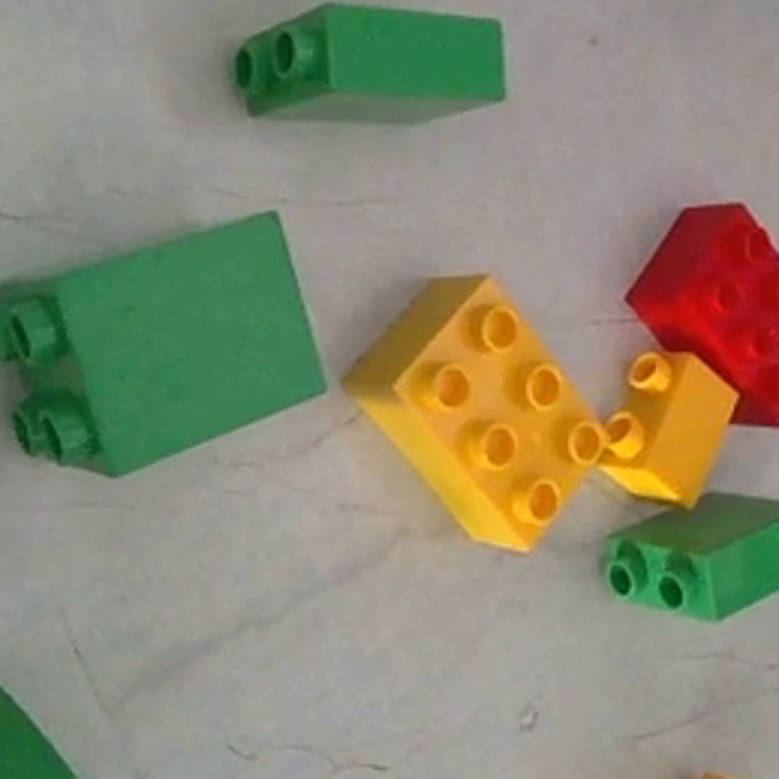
From the camera's view, the yellow brick seen at x=464, y=386 is not on which side of the green lego seen at x=705, y=563: left or right?

right

From the camera's viewpoint, would 'go right of the yellow brick seen at x=464, y=386' be a good hint for finding the green brick seen at x=151, y=353?

no

Of the green brick seen at x=151, y=353 or the green lego seen at x=705, y=563, which one would someone be wrong to call the one on the right in this photo?

the green brick

